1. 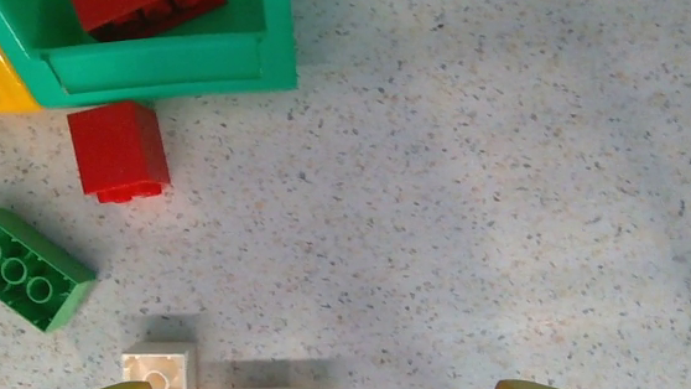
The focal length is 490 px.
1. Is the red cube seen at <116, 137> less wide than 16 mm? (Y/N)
N
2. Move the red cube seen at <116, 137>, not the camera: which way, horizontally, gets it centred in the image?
right
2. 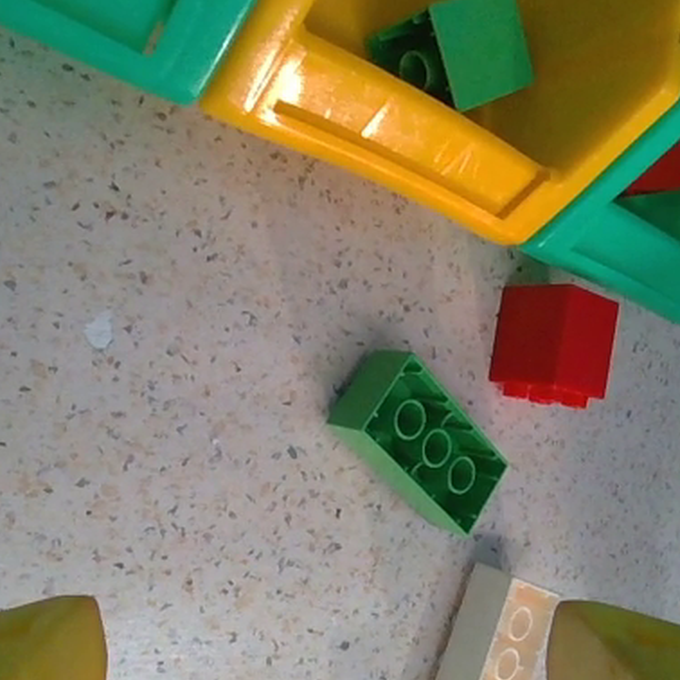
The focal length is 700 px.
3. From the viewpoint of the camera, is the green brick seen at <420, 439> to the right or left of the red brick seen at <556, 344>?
left
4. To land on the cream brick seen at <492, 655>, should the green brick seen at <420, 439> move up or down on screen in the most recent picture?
down
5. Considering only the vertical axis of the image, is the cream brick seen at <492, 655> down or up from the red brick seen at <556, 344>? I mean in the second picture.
down
